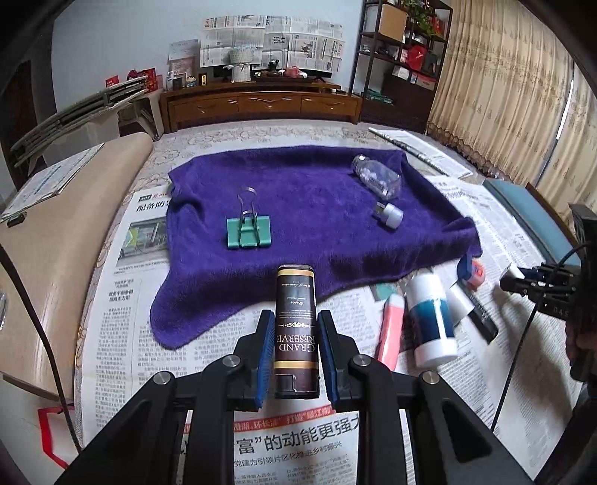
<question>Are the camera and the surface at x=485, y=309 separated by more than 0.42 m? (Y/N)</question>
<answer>N</answer>
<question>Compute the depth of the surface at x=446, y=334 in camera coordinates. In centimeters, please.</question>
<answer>13.8 cm</answer>
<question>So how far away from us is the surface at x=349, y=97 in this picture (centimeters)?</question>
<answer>175.5 cm</answer>
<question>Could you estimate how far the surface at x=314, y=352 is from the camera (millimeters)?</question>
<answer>112 mm</answer>
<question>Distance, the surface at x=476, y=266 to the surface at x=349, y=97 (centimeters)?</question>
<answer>222.4 cm</answer>
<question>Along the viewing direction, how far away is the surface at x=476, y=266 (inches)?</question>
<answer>8.2 in</answer>
